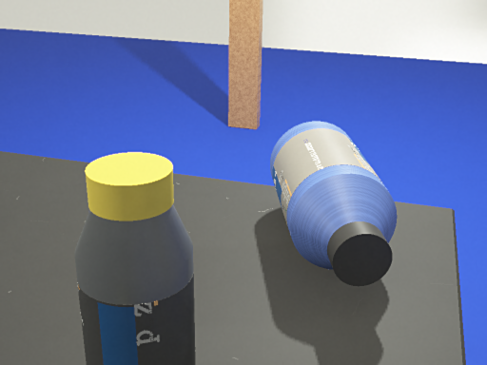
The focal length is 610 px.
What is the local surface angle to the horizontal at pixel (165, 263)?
67°
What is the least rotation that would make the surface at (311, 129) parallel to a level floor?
11°
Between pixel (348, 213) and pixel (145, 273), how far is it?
0.137 m
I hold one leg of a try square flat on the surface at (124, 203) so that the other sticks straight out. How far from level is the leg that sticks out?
0°
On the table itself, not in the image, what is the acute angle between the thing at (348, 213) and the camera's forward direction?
5°
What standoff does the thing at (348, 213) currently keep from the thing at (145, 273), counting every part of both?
0.083 m
